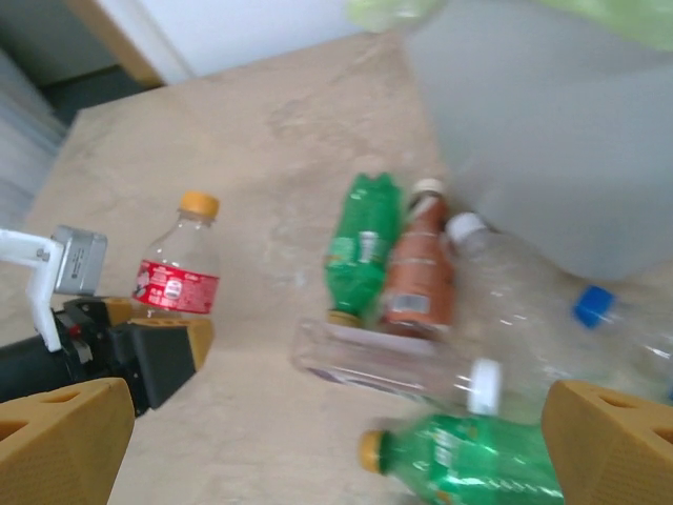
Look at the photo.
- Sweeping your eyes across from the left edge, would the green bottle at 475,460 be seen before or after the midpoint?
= after
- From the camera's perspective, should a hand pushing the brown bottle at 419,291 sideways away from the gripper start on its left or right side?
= left
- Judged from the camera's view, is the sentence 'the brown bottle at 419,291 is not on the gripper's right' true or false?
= false
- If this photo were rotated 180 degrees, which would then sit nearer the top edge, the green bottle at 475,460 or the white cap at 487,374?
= the green bottle
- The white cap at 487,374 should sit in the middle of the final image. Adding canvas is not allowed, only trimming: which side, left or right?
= left
